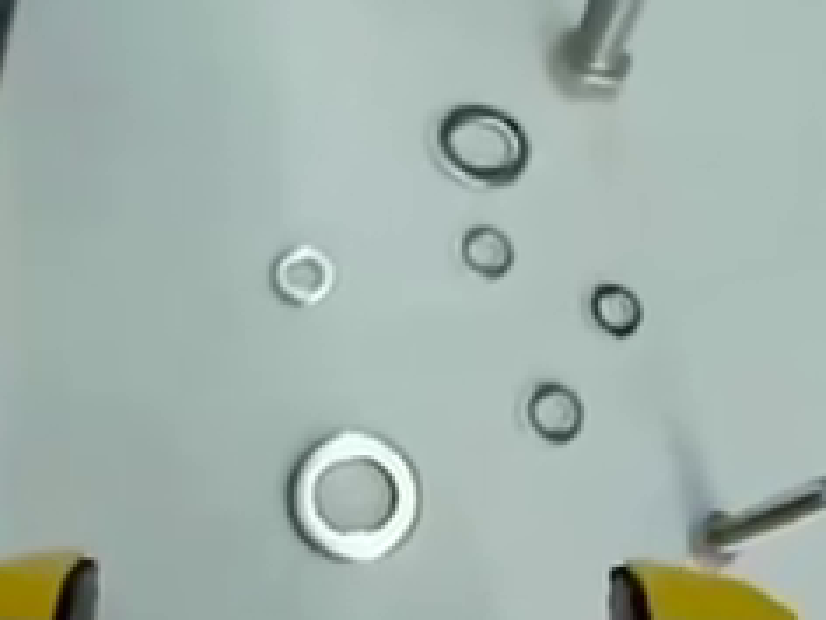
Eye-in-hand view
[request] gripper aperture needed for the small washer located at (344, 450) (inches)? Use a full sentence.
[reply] Measured across, the small washer located at (344, 450) comes to 1.4 in.
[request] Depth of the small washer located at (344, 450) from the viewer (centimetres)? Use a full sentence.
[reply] The estimated depth of the small washer located at (344, 450) from the camera is 20.2 cm.
